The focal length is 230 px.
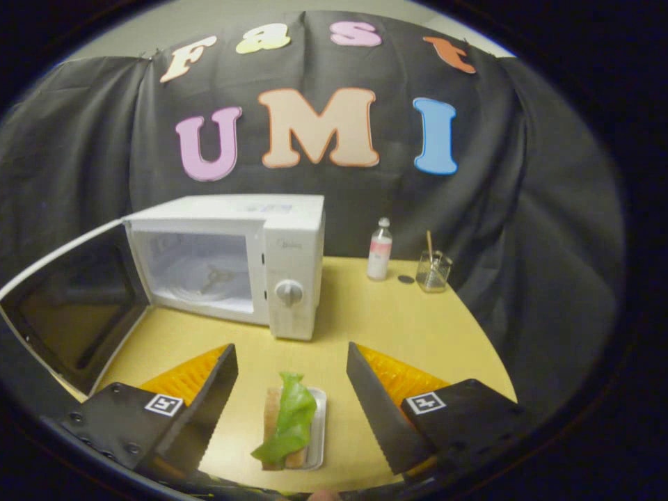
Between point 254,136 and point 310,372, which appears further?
point 254,136

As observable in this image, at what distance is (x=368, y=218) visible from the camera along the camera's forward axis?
2.289 feet

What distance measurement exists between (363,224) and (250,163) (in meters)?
0.423

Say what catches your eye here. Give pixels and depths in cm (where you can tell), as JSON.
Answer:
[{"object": "small white tray", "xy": [319, 431]}, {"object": "glass", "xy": [434, 271]}, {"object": "white microwave oven", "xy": [237, 261], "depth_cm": 56.0}, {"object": "bottle", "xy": [380, 258], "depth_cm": 60.9}, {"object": "food", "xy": [286, 422], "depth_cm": 14.6}]

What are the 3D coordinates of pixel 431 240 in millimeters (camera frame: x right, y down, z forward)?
(345, -41, 731)

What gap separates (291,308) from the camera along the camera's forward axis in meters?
0.360

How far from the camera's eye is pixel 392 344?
403 mm

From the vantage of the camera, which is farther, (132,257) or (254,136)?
(254,136)

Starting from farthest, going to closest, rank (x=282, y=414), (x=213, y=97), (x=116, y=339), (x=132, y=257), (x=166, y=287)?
(x=213, y=97) → (x=166, y=287) → (x=132, y=257) → (x=116, y=339) → (x=282, y=414)

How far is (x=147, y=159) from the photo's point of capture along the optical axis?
1.887 ft

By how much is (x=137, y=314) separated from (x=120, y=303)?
71 mm

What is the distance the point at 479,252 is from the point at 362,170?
0.583m

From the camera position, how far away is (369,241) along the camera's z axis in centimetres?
73.5

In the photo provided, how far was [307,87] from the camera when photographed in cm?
50.4

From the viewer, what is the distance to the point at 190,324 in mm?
386

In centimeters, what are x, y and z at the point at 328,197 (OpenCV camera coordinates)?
(-1.2, -18.6, 66.7)

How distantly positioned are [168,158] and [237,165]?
12.09 inches

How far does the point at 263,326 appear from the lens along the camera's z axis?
42.3cm
